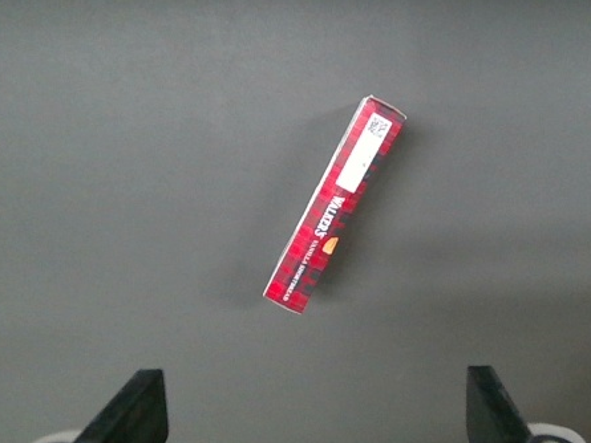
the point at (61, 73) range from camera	57.3 cm
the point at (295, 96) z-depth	55.0 cm
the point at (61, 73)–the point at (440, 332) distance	50.4 cm
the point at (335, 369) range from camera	59.9 cm
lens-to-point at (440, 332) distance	58.2 cm
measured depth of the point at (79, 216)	59.9 cm
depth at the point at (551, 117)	52.4 cm
